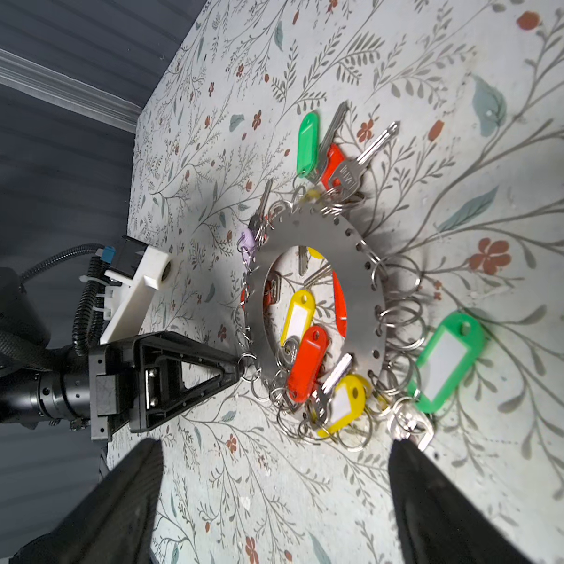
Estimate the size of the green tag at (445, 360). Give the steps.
Physical size ≈ 4.8 cm
Edge pixels: (415, 405), (474, 318)
Apparent size = √((474 - 415)² + (405 - 318)²) = 105 px
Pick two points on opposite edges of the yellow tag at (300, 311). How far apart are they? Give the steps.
Physical size ≈ 3.3 cm
Edge pixels: (294, 336), (307, 290)
Apparent size = √((307 - 294)² + (336 - 290)²) = 48 px
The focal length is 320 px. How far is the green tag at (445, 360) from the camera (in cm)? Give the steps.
Distance from the camera = focal length · physical size / apparent size = 320 · 4.8 / 105 = 14.6 cm
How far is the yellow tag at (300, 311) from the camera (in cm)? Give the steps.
Distance from the camera = focal length · physical size / apparent size = 320 · 3.3 / 48 = 22.0 cm
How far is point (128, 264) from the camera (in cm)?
26.1
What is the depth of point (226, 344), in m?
0.314
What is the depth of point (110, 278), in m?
0.271
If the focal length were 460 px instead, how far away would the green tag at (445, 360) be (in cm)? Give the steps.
Distance from the camera = focal length · physical size / apparent size = 460 · 4.8 / 105 = 21.0 cm
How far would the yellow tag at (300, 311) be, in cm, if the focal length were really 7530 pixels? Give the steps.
Distance from the camera = focal length · physical size / apparent size = 7530 · 3.3 / 48 = 517.7 cm
